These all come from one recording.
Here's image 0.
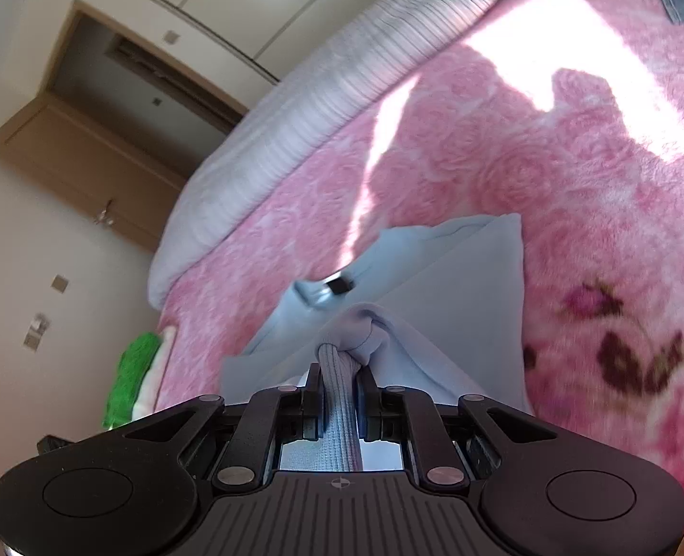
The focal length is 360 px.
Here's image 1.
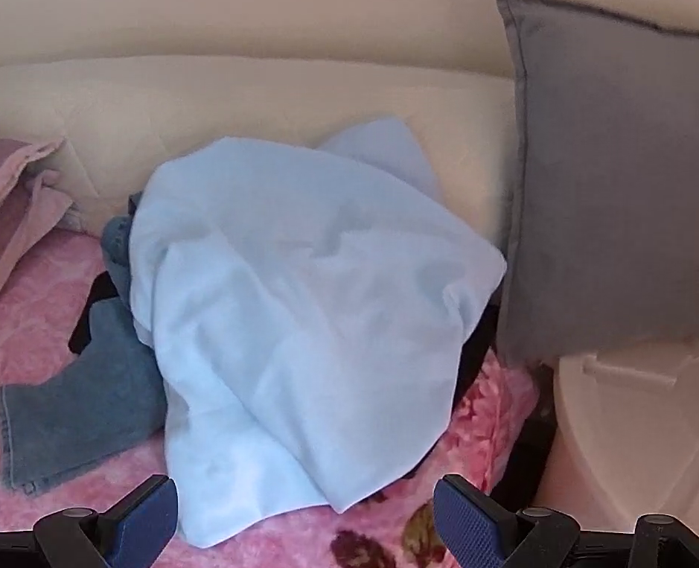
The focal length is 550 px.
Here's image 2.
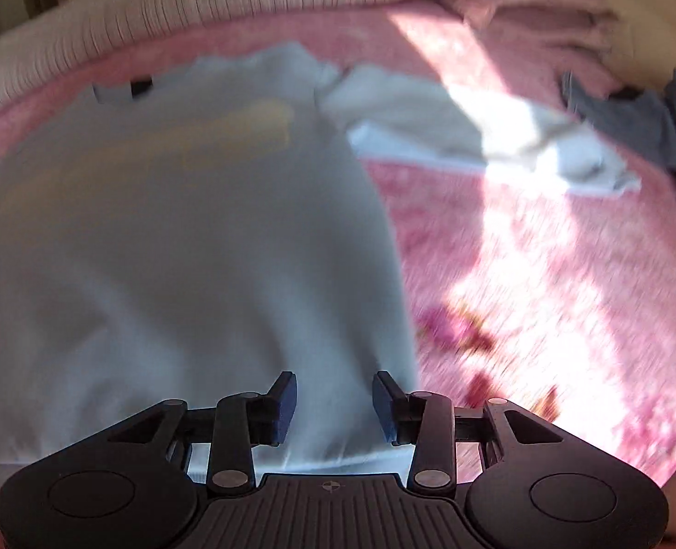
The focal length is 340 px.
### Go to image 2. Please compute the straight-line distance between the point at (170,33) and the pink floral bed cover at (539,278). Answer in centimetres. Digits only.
64.4

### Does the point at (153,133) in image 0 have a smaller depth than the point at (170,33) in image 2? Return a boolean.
false

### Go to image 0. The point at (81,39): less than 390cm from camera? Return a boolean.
true

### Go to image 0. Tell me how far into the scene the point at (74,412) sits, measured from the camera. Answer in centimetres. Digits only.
132.4

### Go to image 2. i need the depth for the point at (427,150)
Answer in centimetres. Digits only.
27.0

